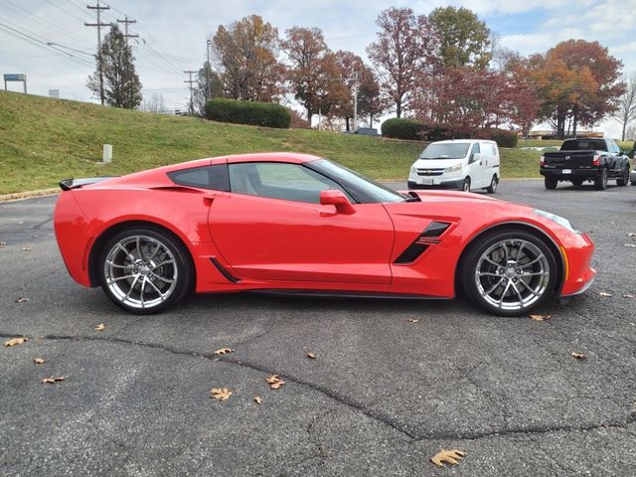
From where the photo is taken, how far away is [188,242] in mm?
3857

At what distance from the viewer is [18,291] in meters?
4.63

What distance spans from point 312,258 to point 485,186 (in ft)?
41.6

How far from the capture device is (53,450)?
218 centimetres

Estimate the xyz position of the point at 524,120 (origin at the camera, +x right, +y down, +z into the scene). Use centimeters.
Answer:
(1173, -670, 2781)

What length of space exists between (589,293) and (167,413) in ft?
12.3

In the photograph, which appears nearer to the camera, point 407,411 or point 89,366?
point 407,411

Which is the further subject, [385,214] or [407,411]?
[385,214]

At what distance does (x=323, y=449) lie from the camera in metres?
2.17

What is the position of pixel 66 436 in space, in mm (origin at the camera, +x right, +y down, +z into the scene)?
(-1179, 928, 2287)

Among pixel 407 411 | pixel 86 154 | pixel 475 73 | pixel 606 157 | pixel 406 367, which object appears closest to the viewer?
pixel 407 411

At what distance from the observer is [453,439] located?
223cm

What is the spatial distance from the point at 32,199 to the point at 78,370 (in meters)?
11.7

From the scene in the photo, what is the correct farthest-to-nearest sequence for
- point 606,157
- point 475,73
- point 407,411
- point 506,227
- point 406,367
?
1. point 475,73
2. point 606,157
3. point 506,227
4. point 406,367
5. point 407,411

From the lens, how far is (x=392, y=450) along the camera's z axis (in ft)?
7.07

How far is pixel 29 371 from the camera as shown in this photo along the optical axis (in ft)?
9.73

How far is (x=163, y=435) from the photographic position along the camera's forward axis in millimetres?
2289

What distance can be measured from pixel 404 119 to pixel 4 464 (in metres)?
33.8

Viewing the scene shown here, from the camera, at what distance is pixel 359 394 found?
2648 millimetres

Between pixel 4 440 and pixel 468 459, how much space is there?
2.10m

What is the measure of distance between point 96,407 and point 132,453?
1.67 ft

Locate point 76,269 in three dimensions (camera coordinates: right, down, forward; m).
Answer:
(-1.98, 0.26, 4.00)

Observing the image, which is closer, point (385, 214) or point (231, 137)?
point (385, 214)
